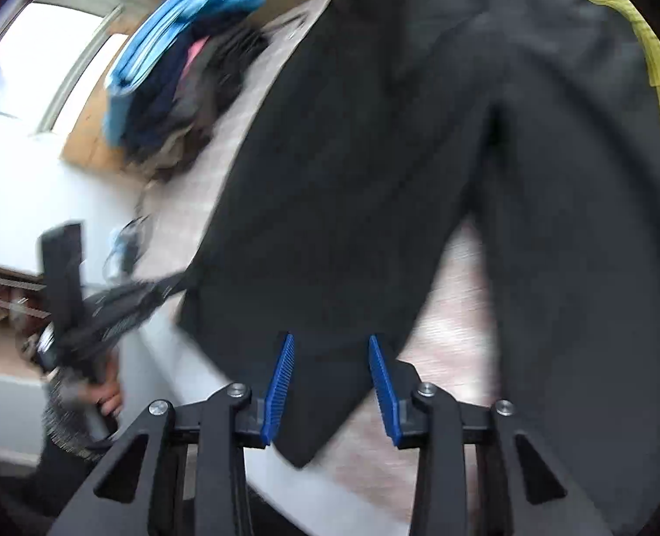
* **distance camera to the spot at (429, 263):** 12.5 cm
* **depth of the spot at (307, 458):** 14.2 cm
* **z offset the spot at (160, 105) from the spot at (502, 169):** 9.9 cm
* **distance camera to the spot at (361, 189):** 15.4 cm
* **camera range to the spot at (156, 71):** 18.6 cm
